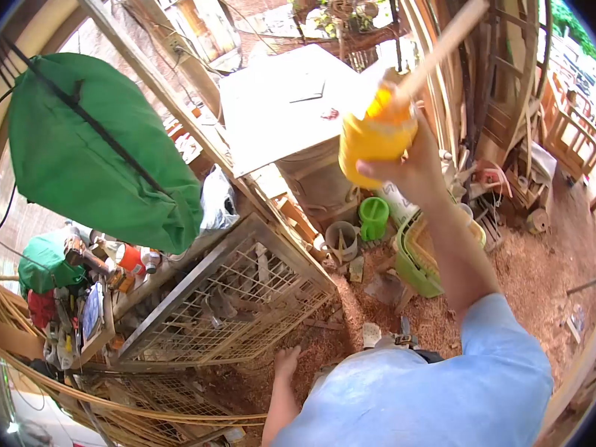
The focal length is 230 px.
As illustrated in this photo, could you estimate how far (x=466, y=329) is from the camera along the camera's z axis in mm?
254

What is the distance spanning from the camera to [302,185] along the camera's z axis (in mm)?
747

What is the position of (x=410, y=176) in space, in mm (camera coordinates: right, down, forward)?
(135, -56, 248)

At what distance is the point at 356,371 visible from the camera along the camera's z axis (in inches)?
14.47

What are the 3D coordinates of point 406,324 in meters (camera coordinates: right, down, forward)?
(0.684, 0.630, 1.216)

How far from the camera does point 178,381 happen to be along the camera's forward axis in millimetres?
1228

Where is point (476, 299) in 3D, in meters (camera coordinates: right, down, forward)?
(0.319, 0.133, 0.299)

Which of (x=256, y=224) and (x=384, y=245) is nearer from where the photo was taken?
(x=256, y=224)

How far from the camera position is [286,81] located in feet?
1.689

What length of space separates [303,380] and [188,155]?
1386mm

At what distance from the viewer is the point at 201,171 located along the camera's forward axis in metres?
0.633

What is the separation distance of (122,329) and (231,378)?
823 millimetres

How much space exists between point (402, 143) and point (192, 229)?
299 mm

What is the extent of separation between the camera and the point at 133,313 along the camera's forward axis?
922 millimetres

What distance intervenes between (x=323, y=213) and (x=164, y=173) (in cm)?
71.1

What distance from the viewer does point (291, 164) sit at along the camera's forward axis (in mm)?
680

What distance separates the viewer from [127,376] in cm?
89.5

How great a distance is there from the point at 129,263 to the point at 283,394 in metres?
0.555

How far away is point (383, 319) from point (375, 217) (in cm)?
73.5
